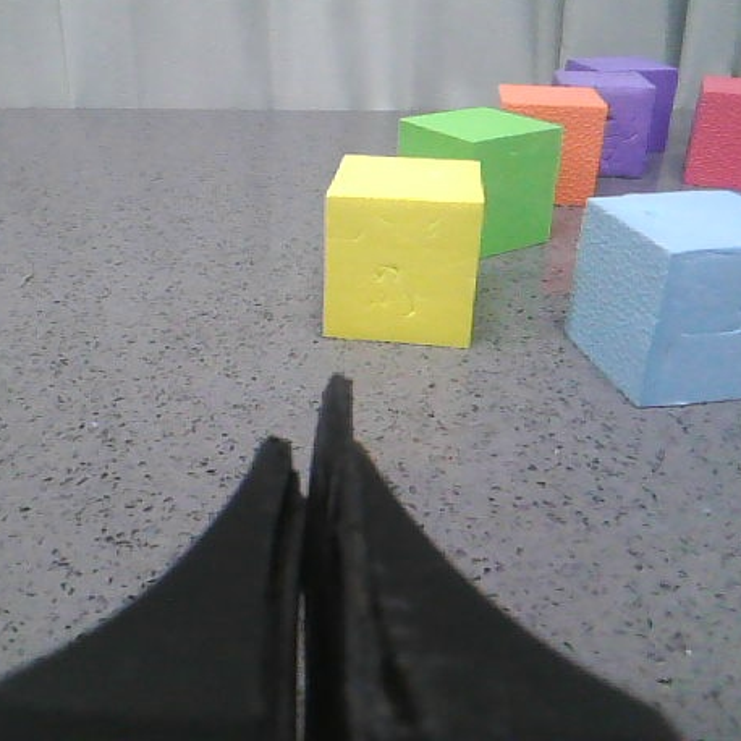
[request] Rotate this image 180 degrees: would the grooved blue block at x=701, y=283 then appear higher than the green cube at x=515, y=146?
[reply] Yes
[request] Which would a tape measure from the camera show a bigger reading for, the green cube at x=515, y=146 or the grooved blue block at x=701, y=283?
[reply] The green cube
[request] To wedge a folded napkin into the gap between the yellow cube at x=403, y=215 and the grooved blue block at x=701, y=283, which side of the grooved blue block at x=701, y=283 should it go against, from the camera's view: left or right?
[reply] Left
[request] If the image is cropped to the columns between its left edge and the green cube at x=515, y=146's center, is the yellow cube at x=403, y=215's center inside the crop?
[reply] Yes
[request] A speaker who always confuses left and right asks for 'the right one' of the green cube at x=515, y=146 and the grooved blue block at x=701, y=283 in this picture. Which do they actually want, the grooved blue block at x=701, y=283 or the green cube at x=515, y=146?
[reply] The green cube
